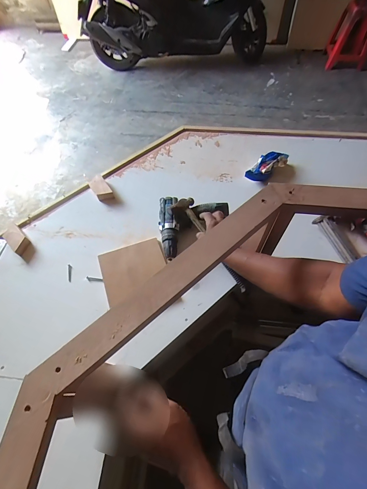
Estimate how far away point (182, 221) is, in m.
0.699
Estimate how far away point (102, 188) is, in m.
0.823
